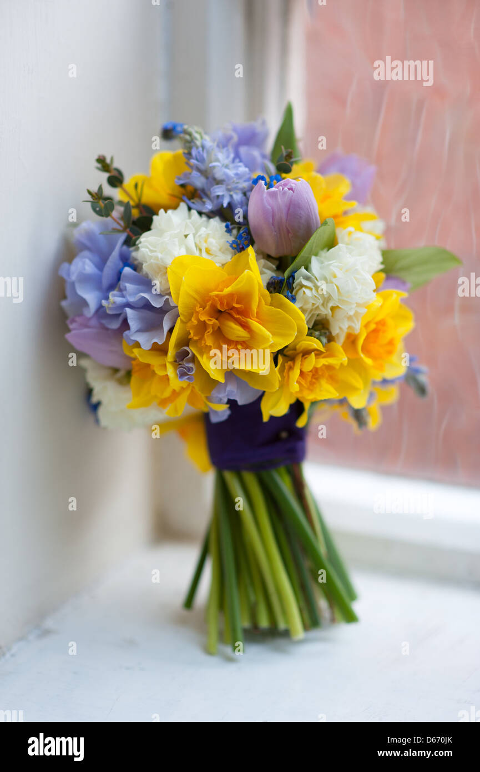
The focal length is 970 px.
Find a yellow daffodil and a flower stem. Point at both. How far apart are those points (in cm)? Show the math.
Yellow daffodil: at (231, 318), depth: about 47.6 cm
Flower stem: at (229, 564), depth: about 55.4 cm
Offset across the image: about 13.4 cm
Depth offset = 55.4 - 47.6 = 7.8 cm
Total distance = sqrt(offset across the image^2 + depth offset^2) = sqrt(13.4^2 + 7.8^2) = 15.5 cm
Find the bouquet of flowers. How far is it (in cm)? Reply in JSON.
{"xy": [244, 344], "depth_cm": 47.8}
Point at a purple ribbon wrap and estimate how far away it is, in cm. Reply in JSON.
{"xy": [256, 439], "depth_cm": 54.4}
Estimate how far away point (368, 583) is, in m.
0.638
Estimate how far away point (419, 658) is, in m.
0.547
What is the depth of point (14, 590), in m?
0.537
